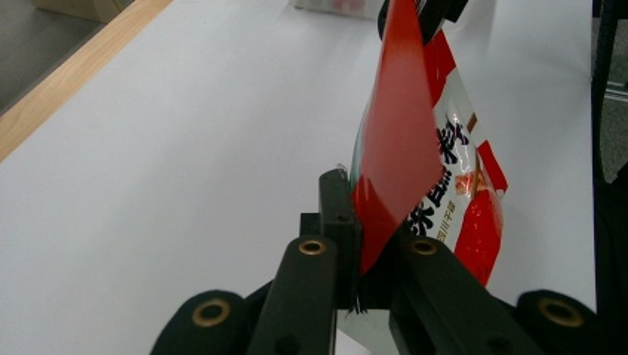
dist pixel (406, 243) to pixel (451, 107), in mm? 134
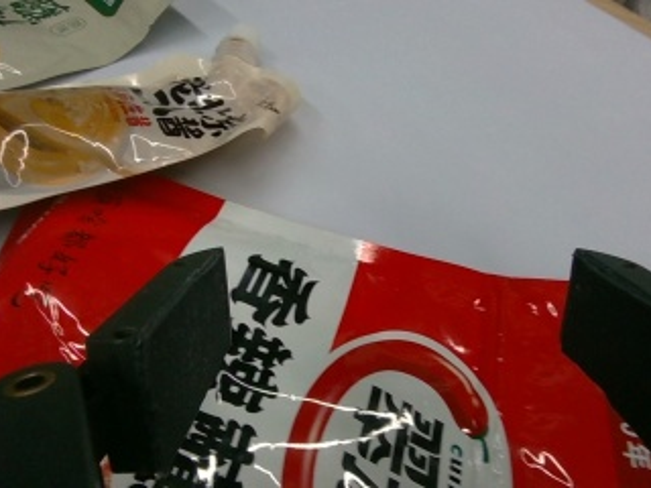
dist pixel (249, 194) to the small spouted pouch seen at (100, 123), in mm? 59
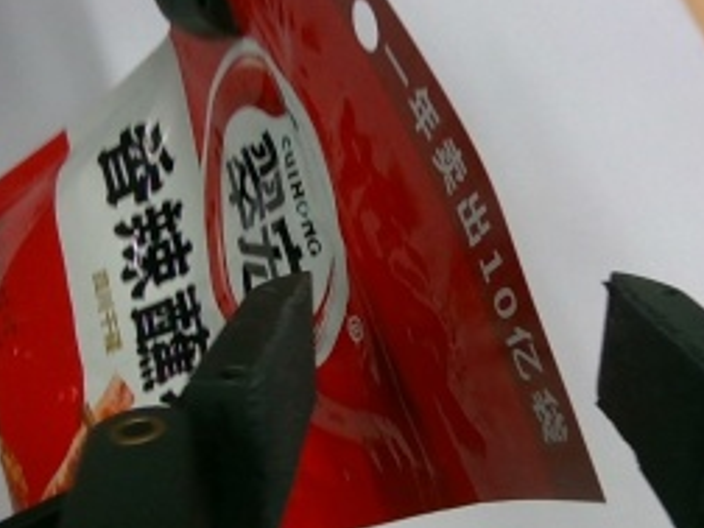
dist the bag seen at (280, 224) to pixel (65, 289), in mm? 101
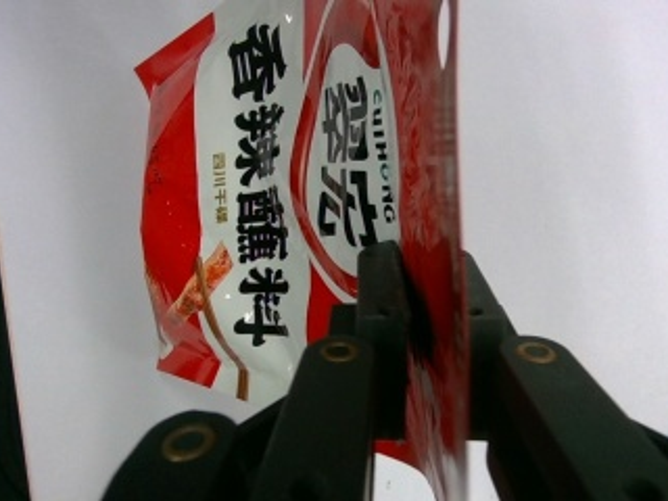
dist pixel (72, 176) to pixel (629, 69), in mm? 325
